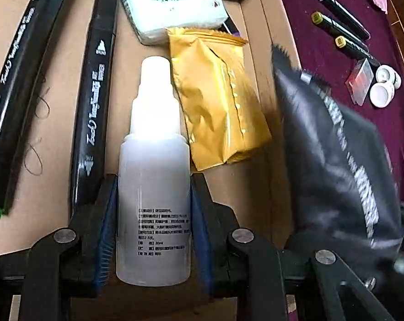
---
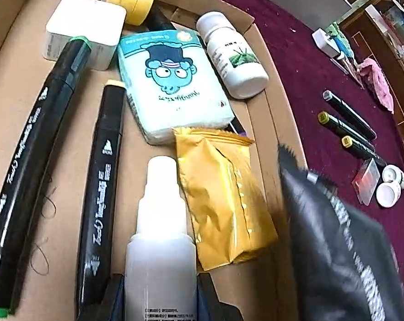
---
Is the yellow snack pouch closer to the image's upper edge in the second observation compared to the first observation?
no
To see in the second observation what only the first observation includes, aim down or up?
down
